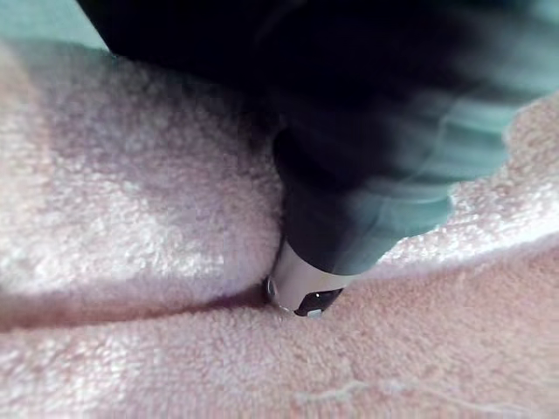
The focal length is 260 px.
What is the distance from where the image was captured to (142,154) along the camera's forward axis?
0.262ft

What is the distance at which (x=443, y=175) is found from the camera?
6.7cm

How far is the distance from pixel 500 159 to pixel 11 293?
0.141 meters

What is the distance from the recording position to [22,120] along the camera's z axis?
63 millimetres

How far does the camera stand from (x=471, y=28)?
0.032 m

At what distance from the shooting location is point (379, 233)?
0.249 ft

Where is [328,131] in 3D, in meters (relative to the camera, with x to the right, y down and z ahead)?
(0.011, -0.021, 0.065)

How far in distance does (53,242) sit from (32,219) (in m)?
0.012

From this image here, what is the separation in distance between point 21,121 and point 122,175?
25mm

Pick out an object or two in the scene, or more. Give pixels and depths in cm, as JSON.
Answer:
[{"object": "towel", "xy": [130, 217], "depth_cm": 8.5}]

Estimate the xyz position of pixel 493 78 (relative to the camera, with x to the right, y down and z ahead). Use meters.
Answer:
(0.038, -0.026, 0.048)

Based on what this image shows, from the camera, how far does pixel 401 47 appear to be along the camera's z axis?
0.038 m

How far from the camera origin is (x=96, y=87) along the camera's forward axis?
0.230 feet

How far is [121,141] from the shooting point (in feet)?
0.259
